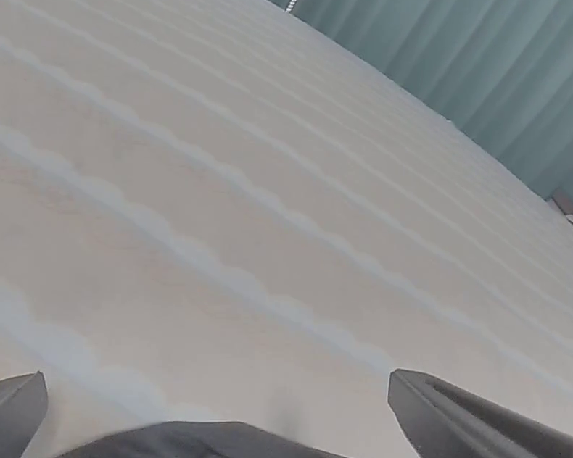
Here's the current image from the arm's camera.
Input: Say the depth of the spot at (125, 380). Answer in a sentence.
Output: From where the picture was taken, the spot at (125, 380) is about 4.8 inches away.
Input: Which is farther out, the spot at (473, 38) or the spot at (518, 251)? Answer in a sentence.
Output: Of the spot at (473, 38) and the spot at (518, 251), the one farther from the camera is the spot at (473, 38).
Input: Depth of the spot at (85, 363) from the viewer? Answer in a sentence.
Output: The distance between the camera and the spot at (85, 363) comes out to 4.6 inches.
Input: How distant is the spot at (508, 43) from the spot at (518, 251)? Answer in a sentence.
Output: Between the spot at (518, 251) and the spot at (508, 43), the distance is 40.7 inches.
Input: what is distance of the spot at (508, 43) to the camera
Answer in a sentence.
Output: The depth at the spot at (508, 43) is 45.6 inches.
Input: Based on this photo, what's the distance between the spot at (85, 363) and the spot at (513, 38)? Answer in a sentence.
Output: Between the spot at (85, 363) and the spot at (513, 38), the distance is 60.0 inches.
